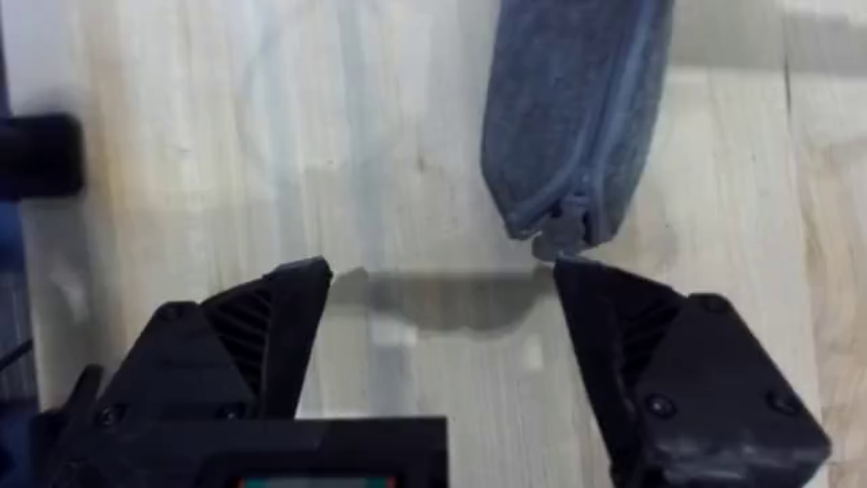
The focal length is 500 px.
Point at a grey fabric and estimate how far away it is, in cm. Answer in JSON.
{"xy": [583, 48], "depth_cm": 20.9}
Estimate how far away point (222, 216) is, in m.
0.290
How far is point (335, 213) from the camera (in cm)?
28.8
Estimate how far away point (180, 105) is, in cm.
29.0
